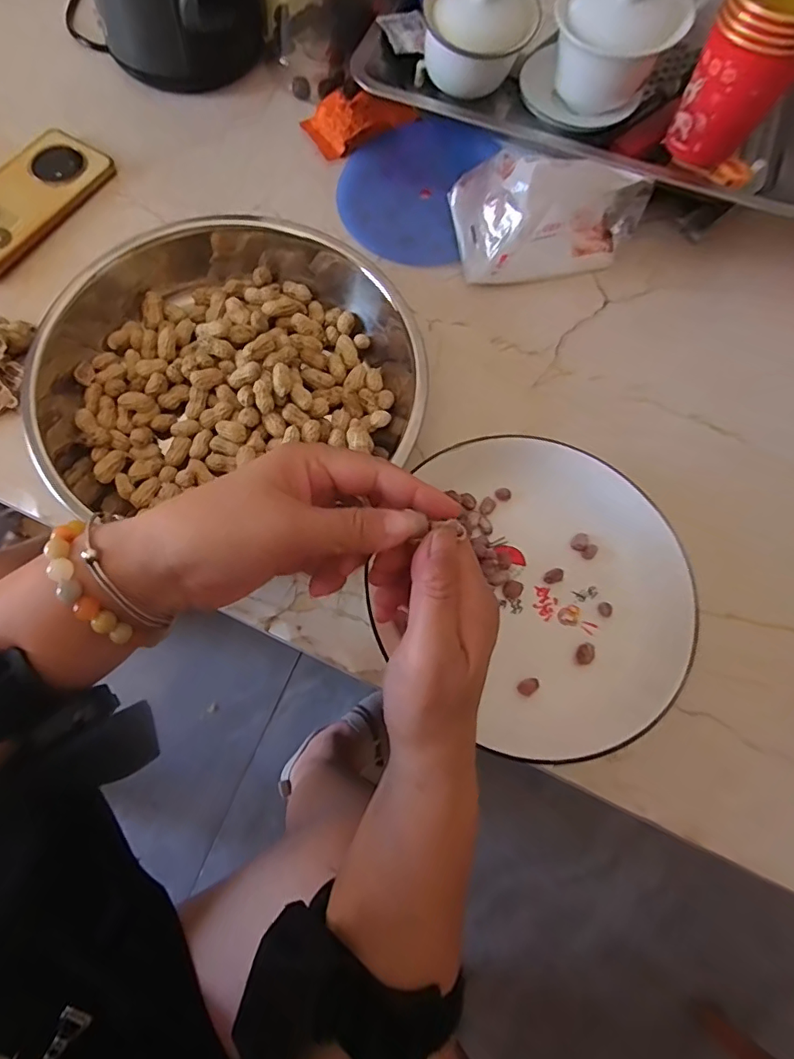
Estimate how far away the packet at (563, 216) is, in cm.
41.3
